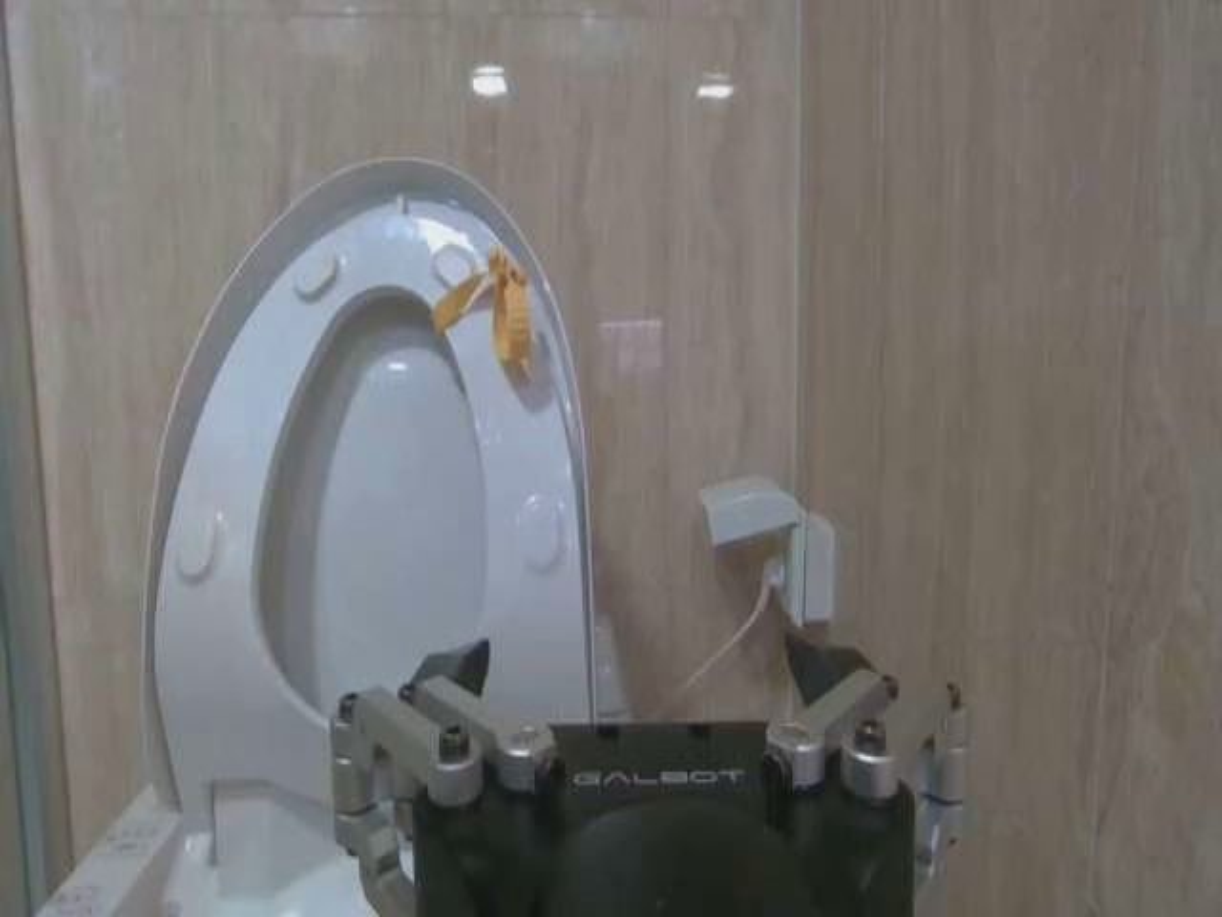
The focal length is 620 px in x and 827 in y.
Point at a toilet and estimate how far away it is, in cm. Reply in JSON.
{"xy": [371, 505], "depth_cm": 59.1}
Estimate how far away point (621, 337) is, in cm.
87.3
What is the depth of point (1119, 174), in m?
0.353
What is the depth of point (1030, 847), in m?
0.422
